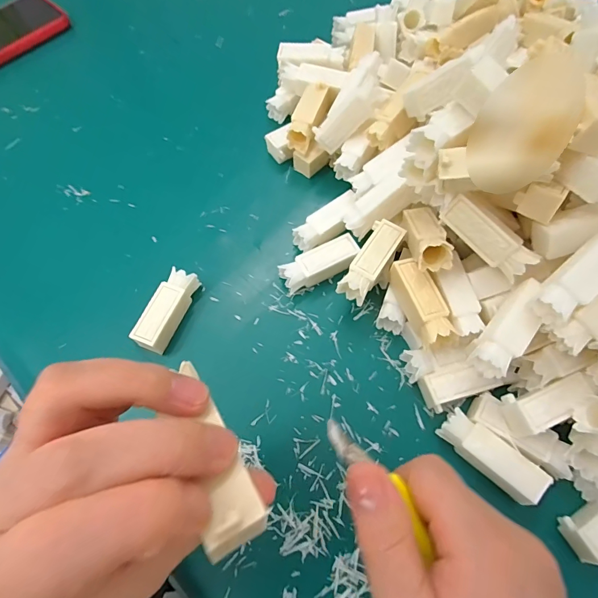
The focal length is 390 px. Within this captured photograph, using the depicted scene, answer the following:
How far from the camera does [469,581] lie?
0.438ft

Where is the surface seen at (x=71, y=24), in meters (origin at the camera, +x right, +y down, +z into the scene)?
(-0.263, -0.317, 0.455)

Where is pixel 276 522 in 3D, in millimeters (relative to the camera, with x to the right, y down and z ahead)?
(-14, 136, 239)

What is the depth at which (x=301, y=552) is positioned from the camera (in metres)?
0.23

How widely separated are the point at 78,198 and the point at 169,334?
164mm

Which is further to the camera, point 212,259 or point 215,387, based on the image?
point 212,259

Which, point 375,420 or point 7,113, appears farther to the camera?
point 7,113

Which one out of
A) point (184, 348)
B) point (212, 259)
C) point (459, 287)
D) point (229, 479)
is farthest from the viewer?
point (212, 259)

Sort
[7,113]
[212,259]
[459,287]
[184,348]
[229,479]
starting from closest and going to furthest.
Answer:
[229,479] → [459,287] → [184,348] → [212,259] → [7,113]

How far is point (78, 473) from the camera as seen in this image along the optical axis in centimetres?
9.9

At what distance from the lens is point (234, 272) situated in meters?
0.31

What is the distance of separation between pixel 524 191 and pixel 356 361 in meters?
0.15

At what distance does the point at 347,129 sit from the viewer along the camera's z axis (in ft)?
1.01

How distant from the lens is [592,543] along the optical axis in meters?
0.21

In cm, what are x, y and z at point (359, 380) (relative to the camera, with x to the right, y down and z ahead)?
(4.2, 5.7, 27.4)

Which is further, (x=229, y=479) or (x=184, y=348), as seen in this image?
(x=184, y=348)

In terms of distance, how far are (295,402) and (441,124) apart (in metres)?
0.20

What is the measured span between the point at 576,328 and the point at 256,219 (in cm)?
23.7

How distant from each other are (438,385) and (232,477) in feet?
0.56

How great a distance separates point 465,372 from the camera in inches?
10.14

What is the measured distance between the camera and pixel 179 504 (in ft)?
0.33

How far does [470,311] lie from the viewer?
0.829 ft

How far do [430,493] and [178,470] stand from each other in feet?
0.34
